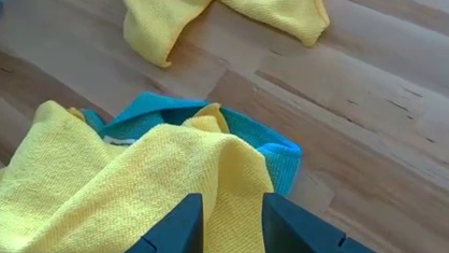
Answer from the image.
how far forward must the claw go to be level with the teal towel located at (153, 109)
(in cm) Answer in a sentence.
The teal towel located at (153, 109) lies ahead of the gripper tips, along the gripper axis, by 15.7 centimeters.
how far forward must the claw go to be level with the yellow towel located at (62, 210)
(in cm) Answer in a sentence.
The yellow towel located at (62, 210) lies ahead of the gripper tips, along the gripper axis, by 7.5 centimeters.
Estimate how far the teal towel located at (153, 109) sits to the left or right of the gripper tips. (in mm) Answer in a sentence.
Measured sideways from the fingers, the position of the teal towel located at (153, 109) is 50 millimeters left.
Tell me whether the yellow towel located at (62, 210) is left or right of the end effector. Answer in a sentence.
With the gripper as reference, the yellow towel located at (62, 210) sits to the left.
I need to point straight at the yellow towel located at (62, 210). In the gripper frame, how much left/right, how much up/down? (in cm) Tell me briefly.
The gripper should go 9.1 centimeters left and 4.6 centimeters down.
